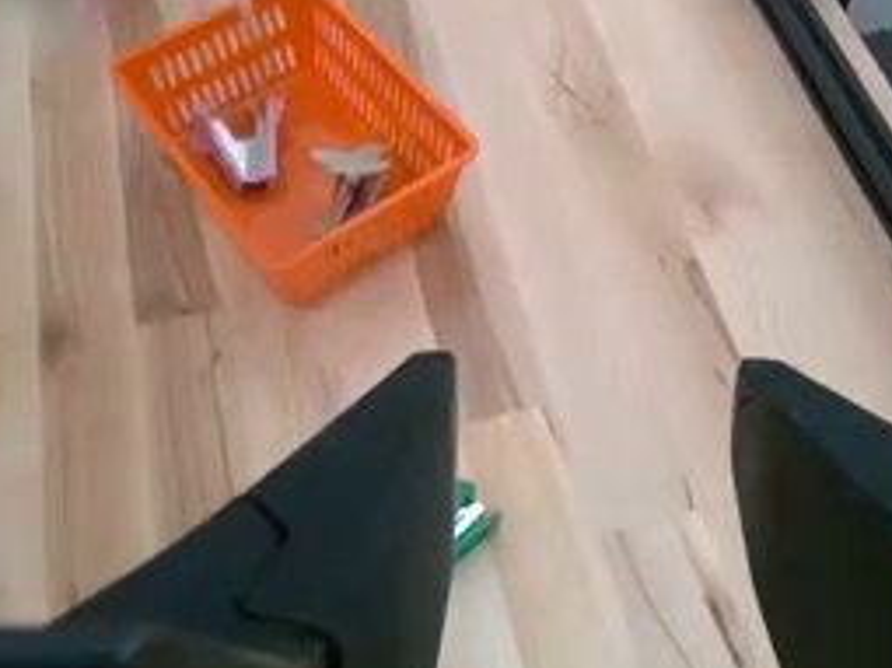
For grasp planning: is the width of the orange basket located at x=292, y=50 less than 7.2in? Yep.
Right or left: which way would the orange basket located at x=292, y=50 need to move to be horizontally centred in the frame? right
